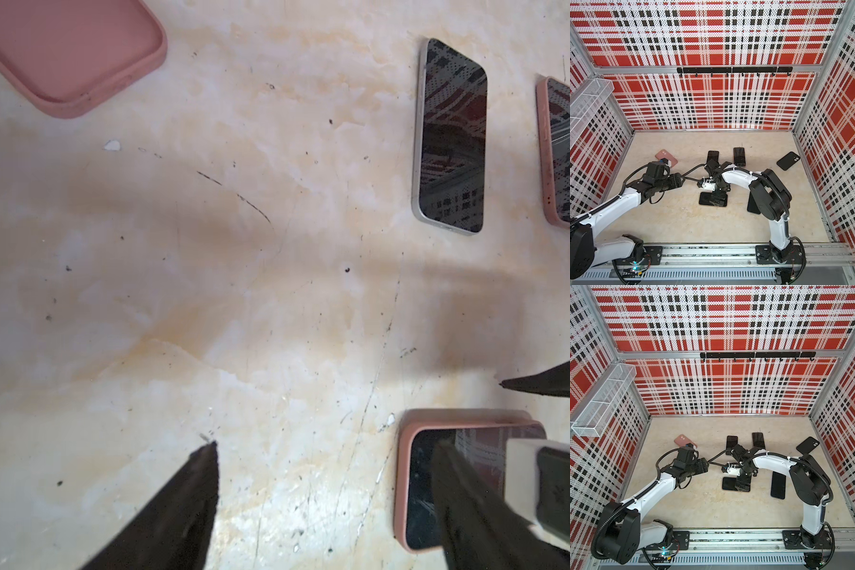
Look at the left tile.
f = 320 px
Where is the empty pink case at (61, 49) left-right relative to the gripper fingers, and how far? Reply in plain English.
The lateral shift required before the jaws line up with the empty pink case at (61, 49) is 126 mm to the left.
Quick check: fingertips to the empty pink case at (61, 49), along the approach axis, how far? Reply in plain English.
In the pointing direction, the distance still to close between the jaws and the empty pink case at (61, 49) is 127 mm.
